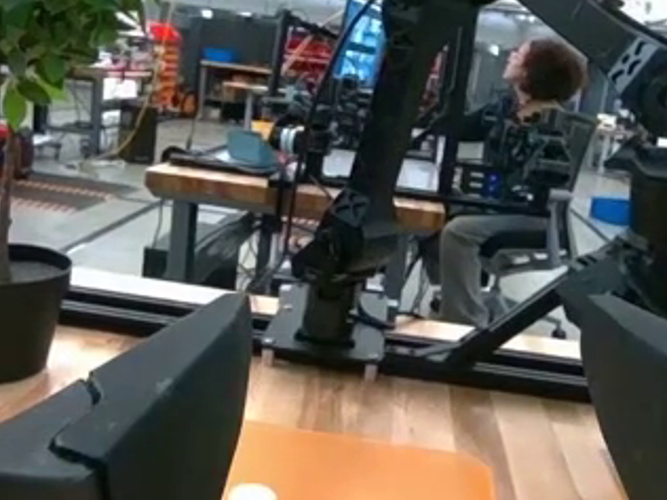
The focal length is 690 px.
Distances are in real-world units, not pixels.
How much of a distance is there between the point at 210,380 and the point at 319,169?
1.797m

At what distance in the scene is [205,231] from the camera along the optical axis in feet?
6.793

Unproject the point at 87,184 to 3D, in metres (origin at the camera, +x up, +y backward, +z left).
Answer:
(0.495, -5.168, 1.827)

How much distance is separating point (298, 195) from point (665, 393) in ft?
5.728

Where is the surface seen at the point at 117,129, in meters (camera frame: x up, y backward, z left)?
(1.004, -5.711, 1.788)

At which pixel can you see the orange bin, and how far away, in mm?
(364, 479), 479 mm

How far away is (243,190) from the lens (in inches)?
71.84

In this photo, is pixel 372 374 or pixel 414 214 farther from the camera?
pixel 414 214

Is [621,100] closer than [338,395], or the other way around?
[621,100]

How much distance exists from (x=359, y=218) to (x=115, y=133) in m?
5.434

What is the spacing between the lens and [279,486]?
19.31 inches

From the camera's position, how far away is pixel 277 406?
650 mm

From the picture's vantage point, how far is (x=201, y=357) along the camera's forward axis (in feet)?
0.273

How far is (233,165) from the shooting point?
2048mm

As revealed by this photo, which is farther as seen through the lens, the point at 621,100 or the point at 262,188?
the point at 262,188

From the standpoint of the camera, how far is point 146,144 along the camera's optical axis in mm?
5573

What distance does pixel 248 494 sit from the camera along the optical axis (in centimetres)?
41.0

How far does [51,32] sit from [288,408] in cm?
38.5
